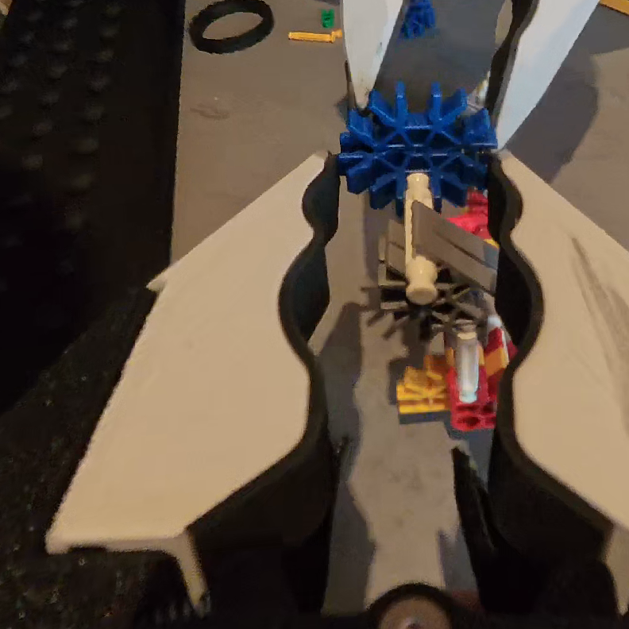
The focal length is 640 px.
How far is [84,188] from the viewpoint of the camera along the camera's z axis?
25.8cm

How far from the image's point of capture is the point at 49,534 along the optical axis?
71mm

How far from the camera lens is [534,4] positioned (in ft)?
0.466

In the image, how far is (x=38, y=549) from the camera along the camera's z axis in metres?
0.070

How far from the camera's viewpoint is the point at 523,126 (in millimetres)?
249

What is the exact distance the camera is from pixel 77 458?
7.7cm

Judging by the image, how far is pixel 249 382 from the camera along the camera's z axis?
0.083 m
